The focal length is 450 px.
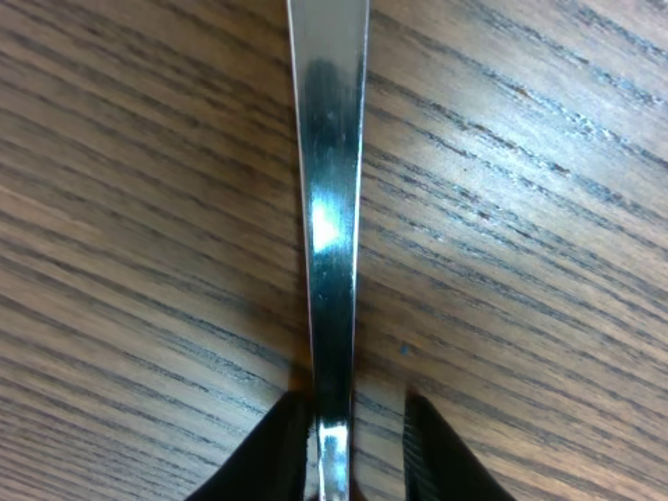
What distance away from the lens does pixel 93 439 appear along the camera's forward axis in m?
0.10

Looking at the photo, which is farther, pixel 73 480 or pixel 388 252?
pixel 73 480

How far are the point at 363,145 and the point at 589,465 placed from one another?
0.09m

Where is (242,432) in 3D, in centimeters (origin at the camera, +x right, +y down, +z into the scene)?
(-2.0, 4.0, 9.9)

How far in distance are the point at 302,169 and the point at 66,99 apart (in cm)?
4.3

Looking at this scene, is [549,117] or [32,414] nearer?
[549,117]

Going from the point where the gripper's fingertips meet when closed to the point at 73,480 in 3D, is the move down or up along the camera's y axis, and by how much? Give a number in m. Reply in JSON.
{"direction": "down", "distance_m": 0.019}

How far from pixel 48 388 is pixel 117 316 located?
25mm

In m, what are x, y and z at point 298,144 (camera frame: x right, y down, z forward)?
(-0.006, -0.019, 0.080)

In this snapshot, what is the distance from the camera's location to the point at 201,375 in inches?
3.76

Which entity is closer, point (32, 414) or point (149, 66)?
point (149, 66)

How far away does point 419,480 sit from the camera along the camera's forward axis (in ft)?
0.24

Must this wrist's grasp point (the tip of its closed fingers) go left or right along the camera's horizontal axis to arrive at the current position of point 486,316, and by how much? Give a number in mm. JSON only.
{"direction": "right", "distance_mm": 26}

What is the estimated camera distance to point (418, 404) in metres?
0.09

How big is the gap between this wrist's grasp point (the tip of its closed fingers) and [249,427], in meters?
0.02

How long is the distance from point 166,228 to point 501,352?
70 mm

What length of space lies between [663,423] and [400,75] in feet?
0.30

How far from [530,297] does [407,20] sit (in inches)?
2.17

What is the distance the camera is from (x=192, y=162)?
82mm

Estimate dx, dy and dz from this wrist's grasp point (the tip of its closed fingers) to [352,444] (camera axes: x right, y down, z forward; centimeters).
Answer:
(0.0, 0.8, 0.4)

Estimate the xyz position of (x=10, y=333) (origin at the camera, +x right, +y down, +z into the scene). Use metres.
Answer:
(-0.066, 0.017, 0.095)

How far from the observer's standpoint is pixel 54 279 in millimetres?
91

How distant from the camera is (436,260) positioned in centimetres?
8.5

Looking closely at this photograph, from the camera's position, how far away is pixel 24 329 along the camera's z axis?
0.310 ft

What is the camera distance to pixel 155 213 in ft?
0.28
